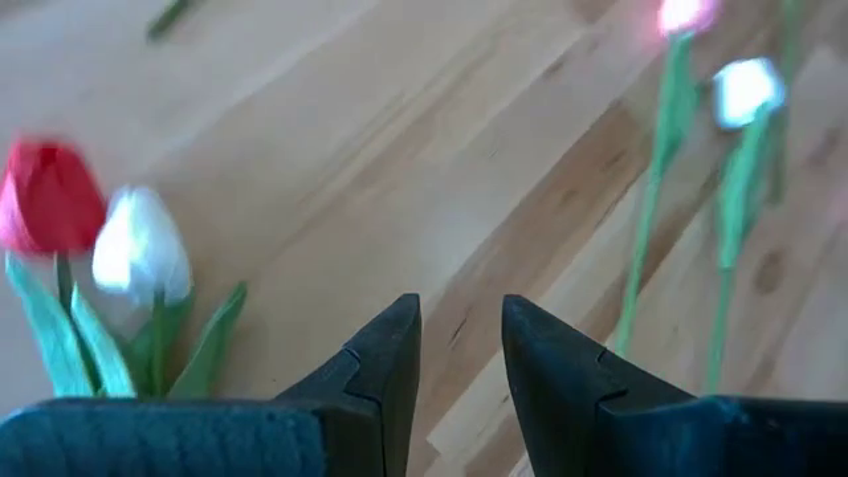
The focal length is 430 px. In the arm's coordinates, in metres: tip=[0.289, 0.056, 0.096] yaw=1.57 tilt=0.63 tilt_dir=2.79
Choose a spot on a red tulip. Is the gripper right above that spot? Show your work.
Red tulip: at (51, 198)
Going straight down, the gripper lands at: (397, 331)
Error right in the image ≈ -0.135 m
Error up in the image ≈ 0.045 m
Image right, in the arm's axes = (cos(yaw), sin(yaw)) = (cos(1.57), sin(1.57)) = (0.001, 1.000)
Image up, in the arm's axes = (-sin(yaw), cos(yaw)) = (-1.000, 0.001)
Move = error right × image right + error up × image up = -0.135 × (0.001, 1.000) + 0.045 × (-1.000, 0.001) = (-0.045, -0.135) m
Goal = tip + move = (0.289, 0.056) + (-0.045, -0.135) = (0.244, -0.079) m
Length of the move = √((-0.045)² + (-0.135)²) = 0.142 m
Lined up (within 0.02 m)? 0.142 ≥ 0.02, so no
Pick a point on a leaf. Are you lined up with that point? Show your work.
Leaf: at (192, 386)
Going straight down, the gripper lands at: (397, 331)
Error right in the image ≈ -0.084 m
Error up in the image ≈ -0.023 m
Image right, in the arm's axes = (cos(yaw), sin(yaw)) = (cos(1.57), sin(1.57)) = (0.001, 1.000)
Image up, in the arm's axes = (-sin(yaw), cos(yaw)) = (-1.000, 0.001)
Move = error right × image right + error up × image up = -0.084 × (0.001, 1.000) + (-0.023) × (-1.000, 0.001) = (0.023, -0.084) m
Goal = tip + move = (0.289, 0.056) + (0.023, -0.084) = (0.312, -0.028) m
Length of the move = √(0.023² + (-0.084)²) = 0.087 m
Lined up (within 0.02 m)? 0.087 ≥ 0.02, so no
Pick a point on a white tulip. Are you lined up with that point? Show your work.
White tulip: at (139, 264)
Going straight down, the gripper lands at: (397, 331)
Error right in the image ≈ -0.100 m
Error up in the image ≈ 0.020 m
Image right, in the arm's axes = (cos(yaw), sin(yaw)) = (cos(1.57), sin(1.57)) = (0.001, 1.000)
Image up, in the arm's axes = (-sin(yaw), cos(yaw)) = (-1.000, 0.001)
Move = error right × image right + error up × image up = -0.100 × (0.001, 1.000) + 0.020 × (-1.000, 0.001) = (-0.020, -0.100) m
Goal = tip + move = (0.289, 0.056) + (-0.020, -0.100) = (0.269, -0.044) m
Length of the move = √((-0.020)² + (-0.100)²) = 0.102 m
Lined up (within 0.02 m)? 0.102 ≥ 0.02, so no
